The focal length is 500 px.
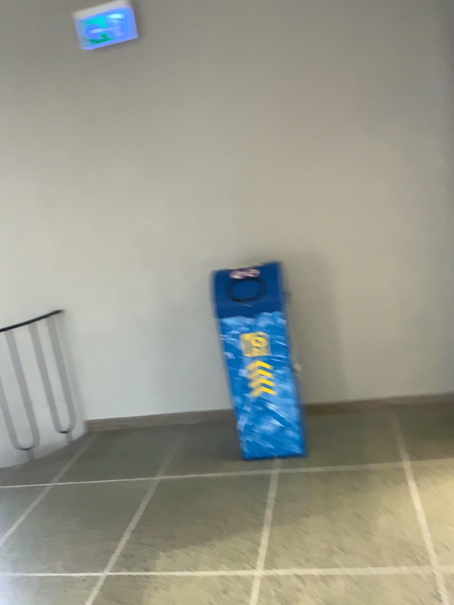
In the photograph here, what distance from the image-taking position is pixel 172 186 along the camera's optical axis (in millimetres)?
3166

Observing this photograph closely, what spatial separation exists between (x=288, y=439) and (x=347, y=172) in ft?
5.14

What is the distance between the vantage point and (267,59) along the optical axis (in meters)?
2.87

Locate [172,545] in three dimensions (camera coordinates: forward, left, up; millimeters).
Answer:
(2258, 247, -1099)

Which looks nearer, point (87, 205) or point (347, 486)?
point (347, 486)

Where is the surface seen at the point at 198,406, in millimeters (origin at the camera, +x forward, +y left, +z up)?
(3498, 203, -734)

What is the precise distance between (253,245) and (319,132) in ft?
2.52

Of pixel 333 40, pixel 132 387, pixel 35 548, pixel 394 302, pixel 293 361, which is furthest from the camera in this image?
pixel 132 387

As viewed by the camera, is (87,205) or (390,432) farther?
(87,205)

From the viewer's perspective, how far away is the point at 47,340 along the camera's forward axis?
3609 millimetres

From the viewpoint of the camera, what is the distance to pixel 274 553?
2107mm

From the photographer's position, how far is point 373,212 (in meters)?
2.95

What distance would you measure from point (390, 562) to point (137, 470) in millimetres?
1555

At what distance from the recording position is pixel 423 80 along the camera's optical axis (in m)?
2.74

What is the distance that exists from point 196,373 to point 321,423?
0.89 m

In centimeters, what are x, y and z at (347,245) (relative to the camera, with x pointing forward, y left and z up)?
(303, -72, 33)

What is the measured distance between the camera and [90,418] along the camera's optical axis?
3701 millimetres

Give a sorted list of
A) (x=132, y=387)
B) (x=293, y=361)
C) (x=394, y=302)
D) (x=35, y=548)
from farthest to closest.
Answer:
(x=132, y=387), (x=293, y=361), (x=394, y=302), (x=35, y=548)

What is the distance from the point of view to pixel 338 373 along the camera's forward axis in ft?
10.6

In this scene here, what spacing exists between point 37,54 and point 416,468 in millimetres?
3242

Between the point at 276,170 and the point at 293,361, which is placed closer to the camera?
the point at 276,170

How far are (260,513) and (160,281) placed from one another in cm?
159

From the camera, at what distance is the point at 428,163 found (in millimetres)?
2830
